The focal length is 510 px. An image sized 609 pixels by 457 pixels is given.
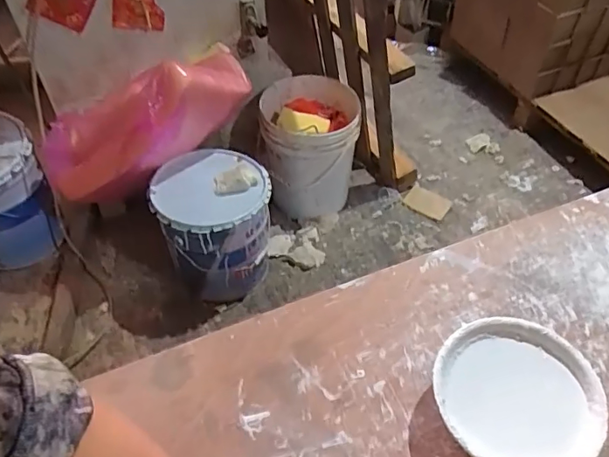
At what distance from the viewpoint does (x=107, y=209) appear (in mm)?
1581

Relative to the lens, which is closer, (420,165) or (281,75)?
(281,75)

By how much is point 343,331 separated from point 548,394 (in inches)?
9.35

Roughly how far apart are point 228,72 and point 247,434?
3.242ft

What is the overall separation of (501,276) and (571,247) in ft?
0.400

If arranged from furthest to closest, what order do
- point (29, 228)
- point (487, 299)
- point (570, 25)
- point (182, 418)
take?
point (570, 25) > point (29, 228) > point (487, 299) > point (182, 418)

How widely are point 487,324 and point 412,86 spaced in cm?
176.8

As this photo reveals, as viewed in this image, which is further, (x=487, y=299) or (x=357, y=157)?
(x=357, y=157)

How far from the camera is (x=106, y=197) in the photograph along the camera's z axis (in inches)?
59.75

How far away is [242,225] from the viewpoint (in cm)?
128.5

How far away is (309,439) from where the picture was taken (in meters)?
0.527

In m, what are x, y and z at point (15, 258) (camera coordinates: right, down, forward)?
(-0.840, 0.091, 1.548)

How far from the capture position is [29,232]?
5.041ft

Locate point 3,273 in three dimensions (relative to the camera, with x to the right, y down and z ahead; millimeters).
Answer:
(-888, 136, 1574)

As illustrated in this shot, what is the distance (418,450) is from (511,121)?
175.2cm

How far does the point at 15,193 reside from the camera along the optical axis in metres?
1.436

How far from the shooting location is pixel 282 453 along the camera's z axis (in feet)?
1.697

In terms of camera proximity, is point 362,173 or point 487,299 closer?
point 487,299

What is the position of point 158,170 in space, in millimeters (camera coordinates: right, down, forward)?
(-379, -148, 1377)

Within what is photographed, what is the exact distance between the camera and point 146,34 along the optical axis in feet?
4.564

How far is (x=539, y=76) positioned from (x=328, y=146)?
3.156 ft

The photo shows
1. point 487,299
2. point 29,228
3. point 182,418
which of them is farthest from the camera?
point 29,228

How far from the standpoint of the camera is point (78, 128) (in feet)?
4.455
